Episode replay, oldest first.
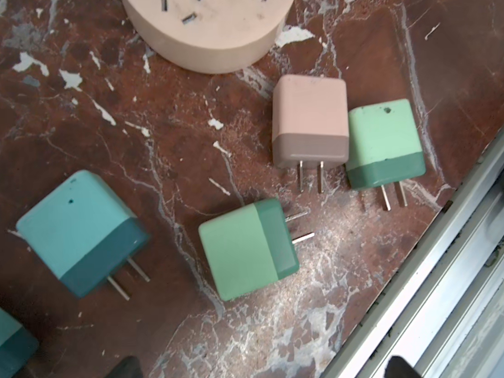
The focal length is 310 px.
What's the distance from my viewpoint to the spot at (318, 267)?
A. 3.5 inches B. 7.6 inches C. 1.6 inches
B
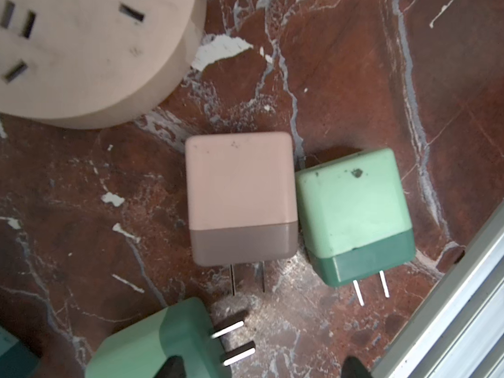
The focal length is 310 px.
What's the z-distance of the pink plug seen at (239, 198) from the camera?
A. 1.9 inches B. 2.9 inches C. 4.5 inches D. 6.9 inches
C
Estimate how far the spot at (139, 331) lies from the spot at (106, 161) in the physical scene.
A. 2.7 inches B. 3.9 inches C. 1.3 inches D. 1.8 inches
A
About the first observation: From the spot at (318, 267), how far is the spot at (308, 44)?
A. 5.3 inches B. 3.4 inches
A
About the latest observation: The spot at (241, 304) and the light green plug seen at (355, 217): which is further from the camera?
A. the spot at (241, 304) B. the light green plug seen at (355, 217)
A
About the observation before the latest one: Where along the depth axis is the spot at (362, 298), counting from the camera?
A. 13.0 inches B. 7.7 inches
B
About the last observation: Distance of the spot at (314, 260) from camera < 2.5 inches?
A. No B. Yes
A
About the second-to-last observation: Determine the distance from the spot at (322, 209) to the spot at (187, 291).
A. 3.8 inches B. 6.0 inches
A
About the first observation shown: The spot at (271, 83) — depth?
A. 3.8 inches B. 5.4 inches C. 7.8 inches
C
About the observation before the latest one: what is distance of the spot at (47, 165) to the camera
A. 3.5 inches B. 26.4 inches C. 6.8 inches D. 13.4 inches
C
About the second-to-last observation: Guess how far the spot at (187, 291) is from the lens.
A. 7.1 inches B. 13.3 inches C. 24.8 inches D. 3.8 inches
A
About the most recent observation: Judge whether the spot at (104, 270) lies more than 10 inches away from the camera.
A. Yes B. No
B
